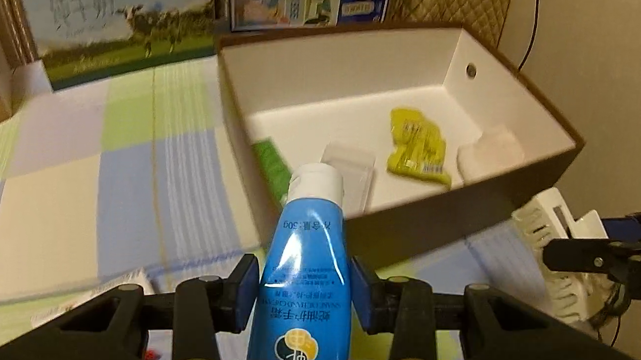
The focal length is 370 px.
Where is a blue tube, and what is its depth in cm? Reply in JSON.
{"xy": [302, 312], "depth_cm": 13.1}
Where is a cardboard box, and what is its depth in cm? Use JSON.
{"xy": [112, 2], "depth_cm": 41.2}
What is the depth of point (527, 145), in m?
0.40
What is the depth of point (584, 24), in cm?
59.3
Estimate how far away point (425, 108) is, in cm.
50.3
